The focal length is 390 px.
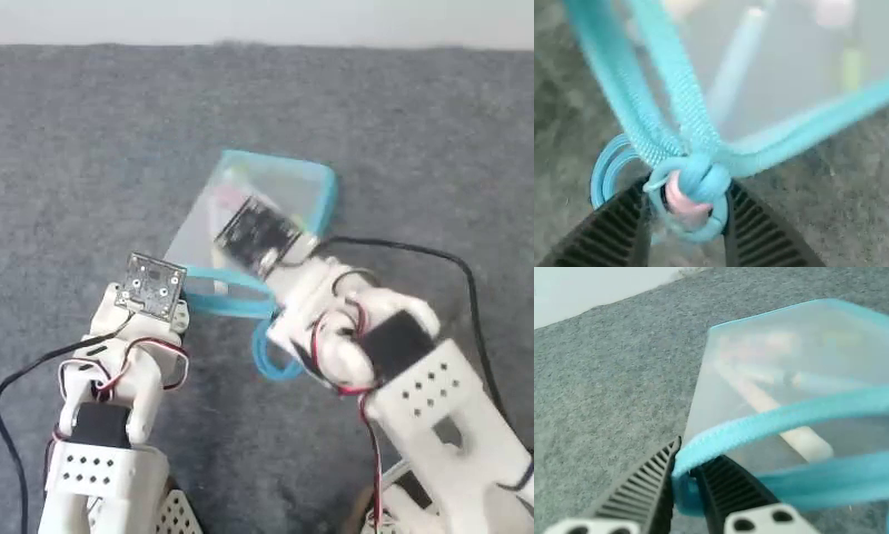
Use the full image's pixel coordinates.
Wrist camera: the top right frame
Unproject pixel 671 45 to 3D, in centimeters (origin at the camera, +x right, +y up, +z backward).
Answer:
(-1.4, 3.2, -13.9)

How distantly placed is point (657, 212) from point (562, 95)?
0.136 metres

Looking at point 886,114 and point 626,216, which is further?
point 886,114

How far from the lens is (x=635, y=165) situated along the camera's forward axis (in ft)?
0.729

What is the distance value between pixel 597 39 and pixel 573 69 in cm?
7.9

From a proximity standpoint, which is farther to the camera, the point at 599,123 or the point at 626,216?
the point at 599,123

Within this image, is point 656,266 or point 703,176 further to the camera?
point 656,266

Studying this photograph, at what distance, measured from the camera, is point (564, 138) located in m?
0.224

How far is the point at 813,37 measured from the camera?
0.758 feet

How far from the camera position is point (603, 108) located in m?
0.228

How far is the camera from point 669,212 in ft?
0.385

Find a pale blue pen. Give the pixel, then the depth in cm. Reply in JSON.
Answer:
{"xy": [744, 45], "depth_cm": 21.9}

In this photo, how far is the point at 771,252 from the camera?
97mm

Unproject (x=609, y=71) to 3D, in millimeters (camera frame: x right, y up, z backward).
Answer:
(-41, 25, -156)

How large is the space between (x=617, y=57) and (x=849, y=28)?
151 millimetres

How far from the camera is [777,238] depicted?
101 millimetres

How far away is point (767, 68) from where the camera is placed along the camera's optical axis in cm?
22.3

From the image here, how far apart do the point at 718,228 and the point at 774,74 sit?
130 millimetres
